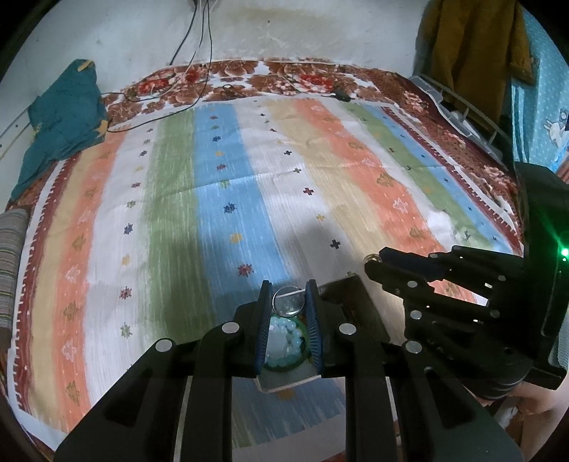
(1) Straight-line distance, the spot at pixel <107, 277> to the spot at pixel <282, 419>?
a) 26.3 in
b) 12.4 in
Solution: b
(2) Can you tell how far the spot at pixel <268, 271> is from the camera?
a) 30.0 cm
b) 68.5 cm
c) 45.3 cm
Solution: a
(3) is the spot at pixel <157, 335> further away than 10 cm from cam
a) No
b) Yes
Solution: b
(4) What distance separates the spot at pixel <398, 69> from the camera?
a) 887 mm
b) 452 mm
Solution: a
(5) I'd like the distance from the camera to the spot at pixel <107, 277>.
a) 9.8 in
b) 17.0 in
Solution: a
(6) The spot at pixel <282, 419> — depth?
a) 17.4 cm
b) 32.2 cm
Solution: a
